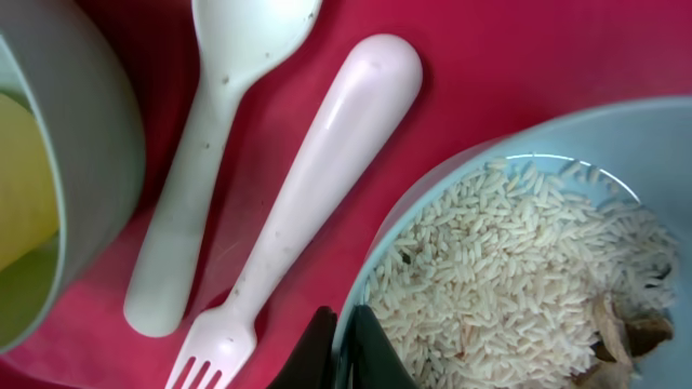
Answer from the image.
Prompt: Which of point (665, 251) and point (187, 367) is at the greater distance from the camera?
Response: Point (187, 367)

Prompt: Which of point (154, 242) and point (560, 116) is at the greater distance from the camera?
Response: Point (154, 242)

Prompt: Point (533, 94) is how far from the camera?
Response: 9.8 cm

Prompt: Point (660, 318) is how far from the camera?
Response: 10.8 cm

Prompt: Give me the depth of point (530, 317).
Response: 11.0 cm

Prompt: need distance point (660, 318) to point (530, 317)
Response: 3.9 cm

